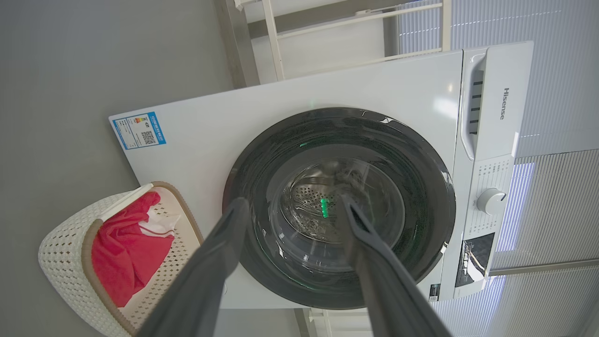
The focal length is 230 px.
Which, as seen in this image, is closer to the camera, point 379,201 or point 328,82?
point 328,82

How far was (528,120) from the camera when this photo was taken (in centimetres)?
109.0

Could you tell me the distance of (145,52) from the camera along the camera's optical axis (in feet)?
1.95

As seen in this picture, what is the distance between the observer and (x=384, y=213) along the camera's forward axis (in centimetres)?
49.1

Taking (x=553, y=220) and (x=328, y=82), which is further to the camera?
(x=553, y=220)

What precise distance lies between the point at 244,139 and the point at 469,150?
0.41 metres

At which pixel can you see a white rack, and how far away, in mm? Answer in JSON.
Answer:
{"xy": [275, 37], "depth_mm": 894}

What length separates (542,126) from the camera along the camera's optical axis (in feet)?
3.58

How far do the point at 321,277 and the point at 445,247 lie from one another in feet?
0.88

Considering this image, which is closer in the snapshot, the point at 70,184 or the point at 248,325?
the point at 70,184

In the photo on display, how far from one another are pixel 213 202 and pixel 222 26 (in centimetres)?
69.4

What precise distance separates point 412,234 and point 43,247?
2.054ft

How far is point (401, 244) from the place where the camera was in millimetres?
478

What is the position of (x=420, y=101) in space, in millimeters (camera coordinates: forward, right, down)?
(382, 204, -101)

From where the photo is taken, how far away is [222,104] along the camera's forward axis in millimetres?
414

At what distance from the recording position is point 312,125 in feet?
1.26

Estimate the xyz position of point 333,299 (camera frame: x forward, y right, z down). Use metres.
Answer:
(0.530, 0.082, 0.316)

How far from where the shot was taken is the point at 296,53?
968 mm

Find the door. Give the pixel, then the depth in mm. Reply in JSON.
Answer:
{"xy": [421, 187], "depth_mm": 413}
